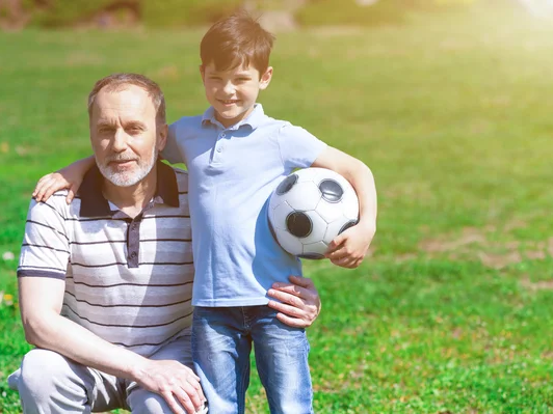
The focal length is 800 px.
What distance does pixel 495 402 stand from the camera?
5043 millimetres

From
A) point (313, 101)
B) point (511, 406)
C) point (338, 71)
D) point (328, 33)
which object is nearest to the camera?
point (511, 406)

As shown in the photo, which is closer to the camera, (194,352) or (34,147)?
(194,352)

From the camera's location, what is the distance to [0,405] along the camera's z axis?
4816mm

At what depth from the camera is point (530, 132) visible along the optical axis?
1577cm

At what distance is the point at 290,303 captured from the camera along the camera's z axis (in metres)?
3.63

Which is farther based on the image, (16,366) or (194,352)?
(16,366)

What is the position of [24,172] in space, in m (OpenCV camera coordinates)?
(-3.84, -0.52, 12.24)

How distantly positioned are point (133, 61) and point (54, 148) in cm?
1019

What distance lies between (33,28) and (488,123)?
22.7 m

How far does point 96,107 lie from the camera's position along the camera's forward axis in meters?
3.61

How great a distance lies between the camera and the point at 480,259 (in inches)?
333

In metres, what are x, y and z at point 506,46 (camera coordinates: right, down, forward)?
(7.87, -5.51, 27.45)

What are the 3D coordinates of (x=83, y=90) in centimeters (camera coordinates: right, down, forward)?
(-484, -292, 2016)

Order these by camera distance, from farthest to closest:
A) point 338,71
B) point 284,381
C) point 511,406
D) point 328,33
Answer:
point 328,33, point 338,71, point 511,406, point 284,381

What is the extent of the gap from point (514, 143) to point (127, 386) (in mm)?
12435

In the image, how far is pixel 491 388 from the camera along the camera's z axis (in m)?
5.23

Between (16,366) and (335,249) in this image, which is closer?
(335,249)

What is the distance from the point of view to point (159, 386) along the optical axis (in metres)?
3.43

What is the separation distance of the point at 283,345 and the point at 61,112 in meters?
15.5

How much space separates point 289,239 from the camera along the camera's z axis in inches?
143

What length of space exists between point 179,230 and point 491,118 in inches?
573

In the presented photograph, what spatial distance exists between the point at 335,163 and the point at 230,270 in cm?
73
